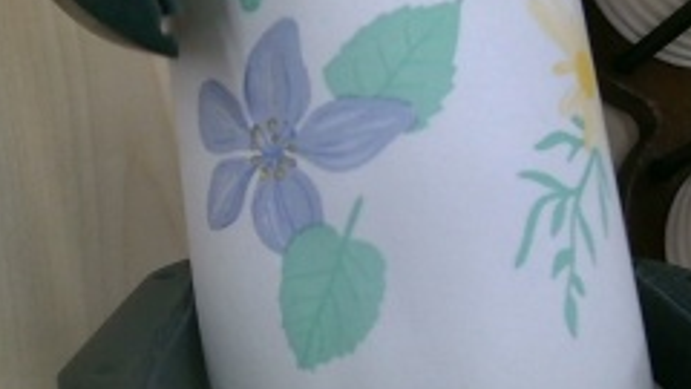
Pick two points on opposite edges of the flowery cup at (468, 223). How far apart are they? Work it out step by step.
Real size ≈ 4.5 cm
Edge pixels: (191, 251), (621, 209)
Size in the image = √((621 - 191)² + (251 - 209)²) = 432 px
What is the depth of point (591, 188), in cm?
6.0
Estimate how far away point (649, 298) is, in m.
0.08
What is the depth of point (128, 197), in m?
0.18
